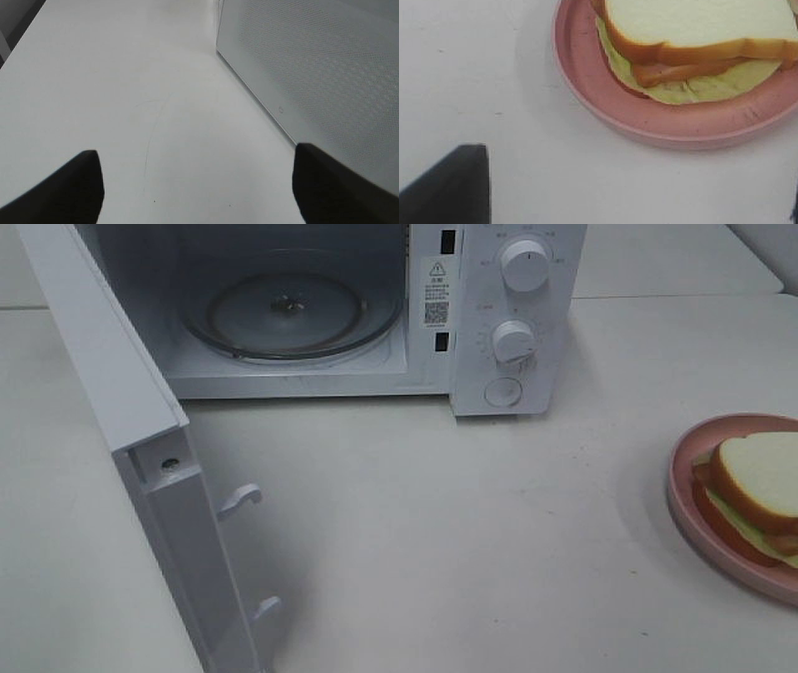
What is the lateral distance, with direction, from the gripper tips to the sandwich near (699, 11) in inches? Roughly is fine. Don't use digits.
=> Two inches to the right
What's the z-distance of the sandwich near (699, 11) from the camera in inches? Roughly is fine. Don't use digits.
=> Sixteen inches
